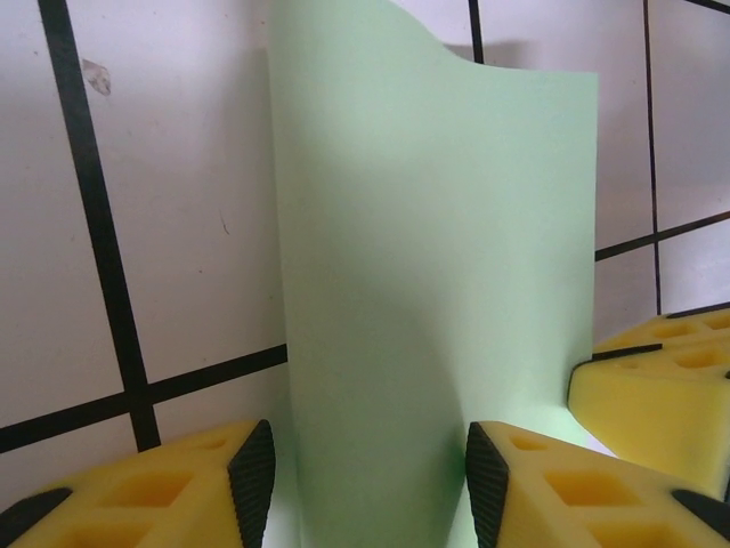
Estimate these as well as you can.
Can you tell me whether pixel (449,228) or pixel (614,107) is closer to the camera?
Pixel (449,228)
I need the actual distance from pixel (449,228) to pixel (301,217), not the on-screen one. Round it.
4 cm
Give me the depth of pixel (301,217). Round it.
9 cm
